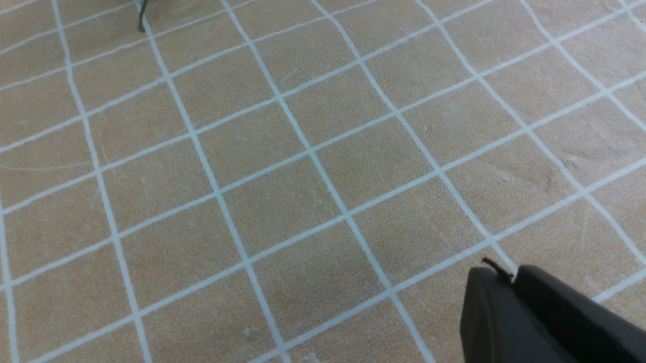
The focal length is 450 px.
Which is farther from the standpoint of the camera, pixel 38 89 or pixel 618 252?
pixel 38 89

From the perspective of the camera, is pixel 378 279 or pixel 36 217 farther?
pixel 36 217

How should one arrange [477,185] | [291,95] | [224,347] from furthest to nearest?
[291,95]
[477,185]
[224,347]

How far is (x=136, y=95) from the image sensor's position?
255 millimetres

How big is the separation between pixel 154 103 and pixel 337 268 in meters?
0.140

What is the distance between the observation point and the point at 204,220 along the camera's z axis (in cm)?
21.2

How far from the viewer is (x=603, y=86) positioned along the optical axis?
0.239 meters

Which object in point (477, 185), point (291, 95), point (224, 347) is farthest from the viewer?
point (291, 95)

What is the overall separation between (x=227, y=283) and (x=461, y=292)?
98 mm

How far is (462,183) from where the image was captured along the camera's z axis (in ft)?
0.702

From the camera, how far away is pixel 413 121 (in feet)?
0.770

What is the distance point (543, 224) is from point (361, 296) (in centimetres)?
8.6

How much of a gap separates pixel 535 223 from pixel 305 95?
13.1 centimetres

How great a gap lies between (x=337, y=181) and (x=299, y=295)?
0.058 m

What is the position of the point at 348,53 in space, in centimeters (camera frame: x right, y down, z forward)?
(1.3, -7.7, 26.3)

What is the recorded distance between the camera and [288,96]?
0.248 metres

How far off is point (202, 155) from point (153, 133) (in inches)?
1.26

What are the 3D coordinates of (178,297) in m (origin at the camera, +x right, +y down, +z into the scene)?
(-0.062, 0.047, 0.193)

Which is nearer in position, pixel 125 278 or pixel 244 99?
pixel 125 278

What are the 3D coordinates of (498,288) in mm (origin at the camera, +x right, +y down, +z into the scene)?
(38, 22, 101)

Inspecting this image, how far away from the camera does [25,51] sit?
0.280 meters

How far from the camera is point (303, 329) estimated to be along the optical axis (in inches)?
7.23

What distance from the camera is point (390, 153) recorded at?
0.739 ft
